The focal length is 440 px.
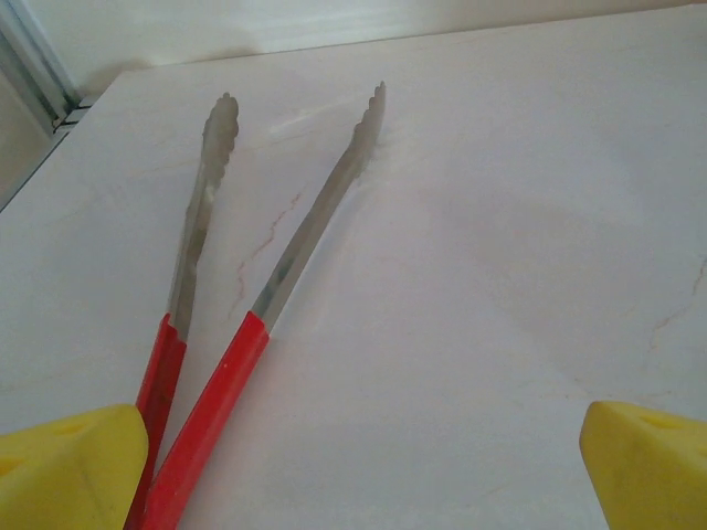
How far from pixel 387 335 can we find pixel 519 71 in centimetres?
25.7

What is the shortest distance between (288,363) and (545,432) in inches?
4.04

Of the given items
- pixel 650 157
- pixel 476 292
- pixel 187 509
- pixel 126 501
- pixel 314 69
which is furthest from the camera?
pixel 314 69

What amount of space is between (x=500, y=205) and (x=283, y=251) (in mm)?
119

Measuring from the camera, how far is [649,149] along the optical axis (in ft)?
0.823

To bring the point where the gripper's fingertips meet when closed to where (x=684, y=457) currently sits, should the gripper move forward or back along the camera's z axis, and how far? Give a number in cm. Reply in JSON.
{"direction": "back", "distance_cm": 2.8}

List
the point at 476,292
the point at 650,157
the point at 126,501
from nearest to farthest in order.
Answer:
the point at 126,501 → the point at 476,292 → the point at 650,157

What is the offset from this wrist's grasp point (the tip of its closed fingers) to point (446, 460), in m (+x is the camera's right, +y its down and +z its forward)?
(0.031, 0.034, 0.058)

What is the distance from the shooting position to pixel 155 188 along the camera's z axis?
28.7 centimetres

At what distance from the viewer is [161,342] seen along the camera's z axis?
0.179 meters

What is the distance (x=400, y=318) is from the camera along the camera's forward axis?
19.4cm

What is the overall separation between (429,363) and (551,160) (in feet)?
0.505

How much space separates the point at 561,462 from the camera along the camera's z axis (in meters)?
0.147

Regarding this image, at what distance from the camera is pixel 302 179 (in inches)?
10.71

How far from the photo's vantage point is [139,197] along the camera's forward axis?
0.925ft

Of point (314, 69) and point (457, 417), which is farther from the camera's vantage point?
point (314, 69)

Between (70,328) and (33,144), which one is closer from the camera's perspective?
(70,328)

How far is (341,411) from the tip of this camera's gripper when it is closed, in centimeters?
7.8

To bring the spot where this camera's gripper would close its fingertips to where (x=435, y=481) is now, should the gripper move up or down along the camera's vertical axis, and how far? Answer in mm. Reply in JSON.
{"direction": "down", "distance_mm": 39}

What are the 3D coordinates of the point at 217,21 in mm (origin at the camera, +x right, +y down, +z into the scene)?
(-128, -228, 404)

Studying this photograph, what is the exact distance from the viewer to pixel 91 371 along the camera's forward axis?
194 millimetres

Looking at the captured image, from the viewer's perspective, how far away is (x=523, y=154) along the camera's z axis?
0.262m

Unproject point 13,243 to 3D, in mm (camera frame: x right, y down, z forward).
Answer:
(-210, -13, 265)

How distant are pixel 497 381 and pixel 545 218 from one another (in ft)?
0.325

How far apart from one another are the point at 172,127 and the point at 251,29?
14.2 centimetres

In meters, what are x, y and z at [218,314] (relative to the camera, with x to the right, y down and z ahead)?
(-0.065, 0.024, 0.208)
